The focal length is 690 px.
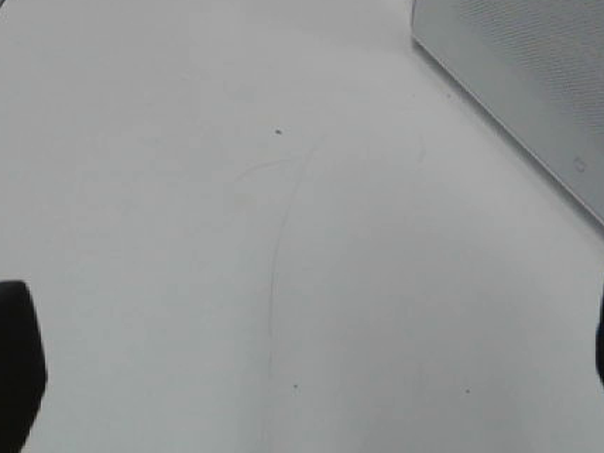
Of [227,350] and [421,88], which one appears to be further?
[421,88]

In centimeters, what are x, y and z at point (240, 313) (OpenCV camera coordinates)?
(-3.5, 5.0, 41.2)

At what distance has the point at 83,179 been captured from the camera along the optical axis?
0.474 m

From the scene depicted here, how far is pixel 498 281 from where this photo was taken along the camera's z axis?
1.371ft

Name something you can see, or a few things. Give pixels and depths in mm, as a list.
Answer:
- microwave door [593, 37]: 364 mm

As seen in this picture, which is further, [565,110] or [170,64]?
[170,64]

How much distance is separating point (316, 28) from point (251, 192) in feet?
0.573

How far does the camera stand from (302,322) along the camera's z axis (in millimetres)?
407

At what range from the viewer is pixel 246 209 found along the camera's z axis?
0.455m

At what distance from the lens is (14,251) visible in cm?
44.2

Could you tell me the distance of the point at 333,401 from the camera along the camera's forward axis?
0.380m

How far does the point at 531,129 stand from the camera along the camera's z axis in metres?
0.450

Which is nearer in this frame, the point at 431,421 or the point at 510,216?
the point at 431,421

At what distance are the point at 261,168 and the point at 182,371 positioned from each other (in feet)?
0.488

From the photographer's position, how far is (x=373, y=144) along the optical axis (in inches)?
19.07

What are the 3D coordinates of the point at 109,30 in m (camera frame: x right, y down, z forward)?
(-0.158, -0.161, 0.565)

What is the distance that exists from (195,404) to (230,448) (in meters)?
0.031

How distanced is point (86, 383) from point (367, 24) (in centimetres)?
34.5
